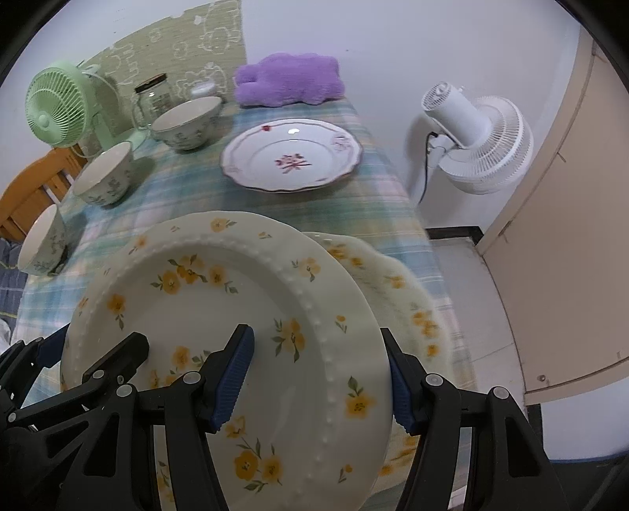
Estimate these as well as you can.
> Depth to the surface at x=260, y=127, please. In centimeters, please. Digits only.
30.6
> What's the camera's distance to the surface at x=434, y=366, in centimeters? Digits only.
14.7
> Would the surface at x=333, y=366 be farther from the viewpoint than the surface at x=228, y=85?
No.
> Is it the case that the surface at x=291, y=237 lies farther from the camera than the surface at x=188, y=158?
No.
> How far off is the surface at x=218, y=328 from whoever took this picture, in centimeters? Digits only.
12.8
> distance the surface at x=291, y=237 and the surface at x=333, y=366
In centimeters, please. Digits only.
6.6
